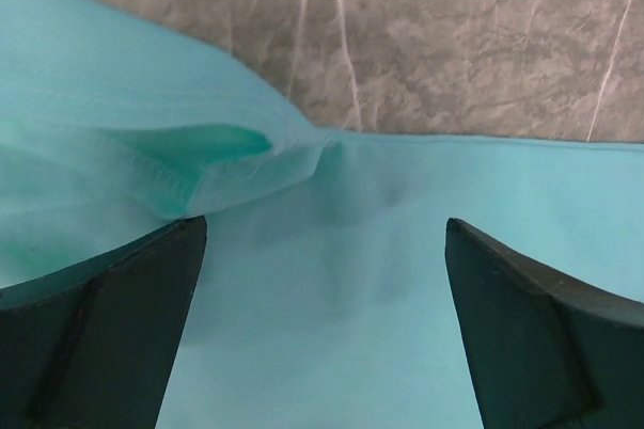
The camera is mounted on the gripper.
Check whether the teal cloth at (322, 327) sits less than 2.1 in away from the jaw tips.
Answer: No.
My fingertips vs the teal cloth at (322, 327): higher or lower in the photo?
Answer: Higher.
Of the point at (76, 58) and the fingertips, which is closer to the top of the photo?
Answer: The point at (76, 58).
